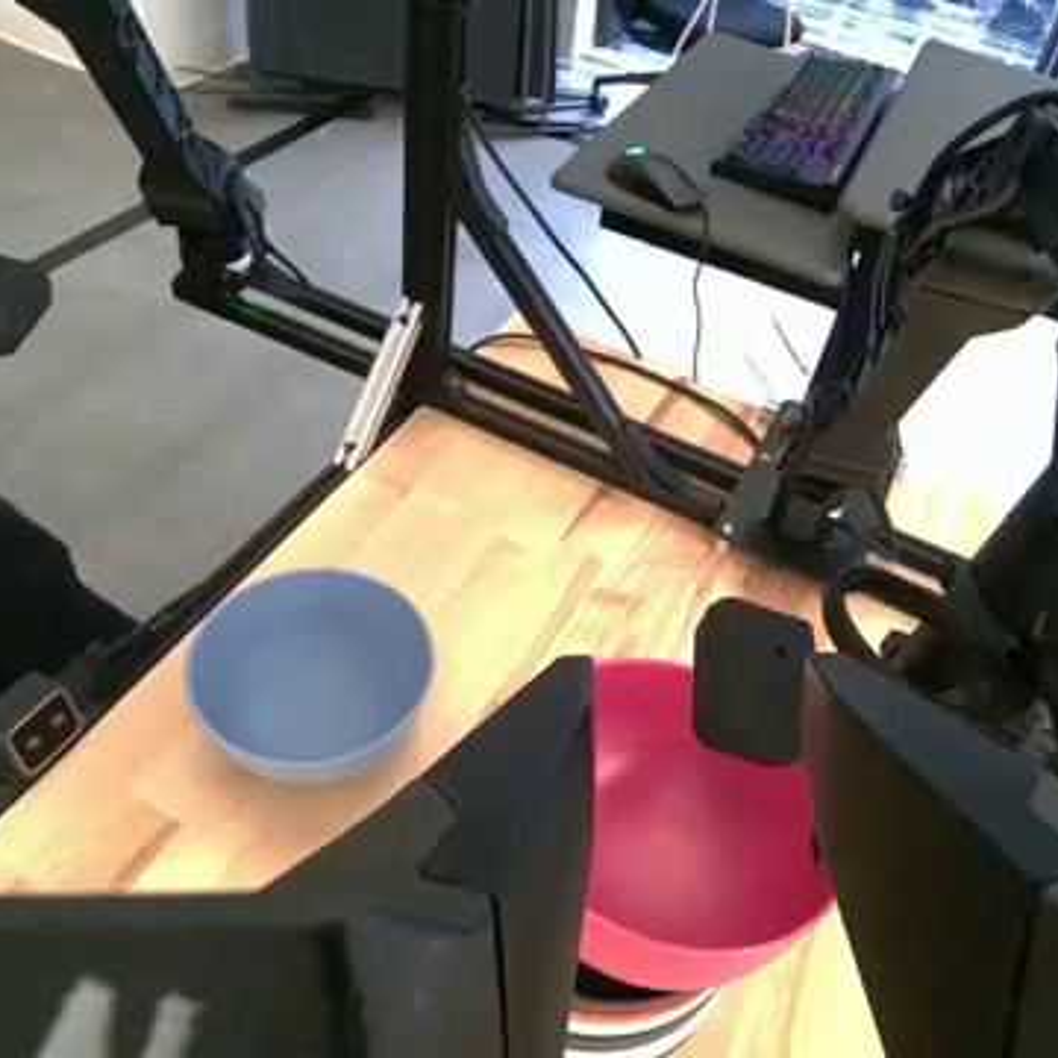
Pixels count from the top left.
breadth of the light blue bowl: 14.9 centimeters
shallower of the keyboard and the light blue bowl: the light blue bowl
